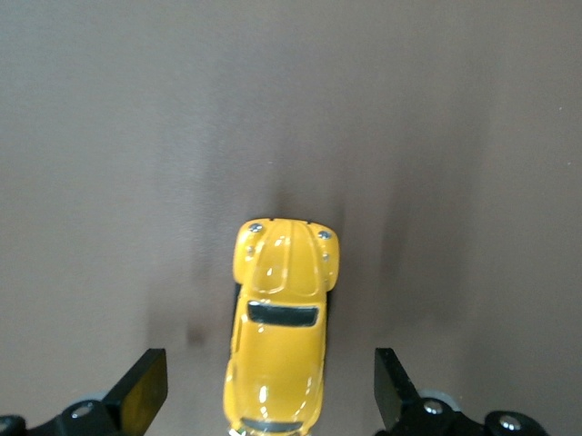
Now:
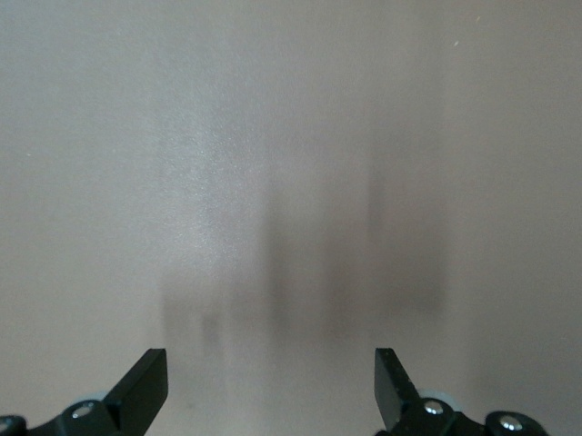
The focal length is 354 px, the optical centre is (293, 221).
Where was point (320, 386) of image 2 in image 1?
out of view
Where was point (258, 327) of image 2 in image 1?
out of view
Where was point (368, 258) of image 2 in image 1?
out of view
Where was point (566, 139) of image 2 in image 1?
out of view
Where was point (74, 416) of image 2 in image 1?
on the gripper
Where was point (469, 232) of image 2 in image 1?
out of view
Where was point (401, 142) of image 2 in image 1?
out of view
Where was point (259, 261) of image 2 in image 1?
out of view
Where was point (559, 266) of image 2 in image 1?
out of view
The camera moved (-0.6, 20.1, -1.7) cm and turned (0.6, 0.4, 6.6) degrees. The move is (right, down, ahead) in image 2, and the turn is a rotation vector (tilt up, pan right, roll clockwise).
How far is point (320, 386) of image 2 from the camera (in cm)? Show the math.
In image 1: out of view, so can't triangulate
Depth by eye ≈ 20.3 cm
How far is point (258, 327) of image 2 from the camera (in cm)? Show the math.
In image 1: out of view, so can't triangulate
Depth by eye ≈ 20.0 cm
